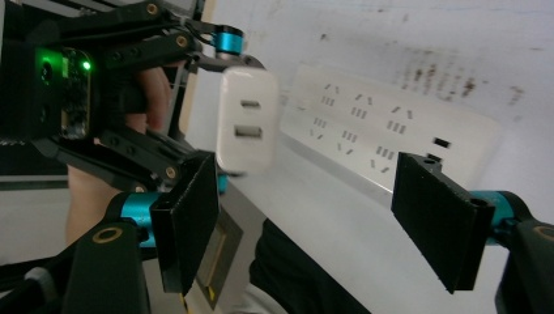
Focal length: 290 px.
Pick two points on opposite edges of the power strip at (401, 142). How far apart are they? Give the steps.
Actual span ≈ 20.6 cm
Opposite edges: (286, 109), (479, 165)
Apparent span = √((479 - 286)² + (165 - 109)²) = 201 px
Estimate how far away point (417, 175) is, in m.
0.09
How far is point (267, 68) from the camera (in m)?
0.43
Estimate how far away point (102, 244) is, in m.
0.06
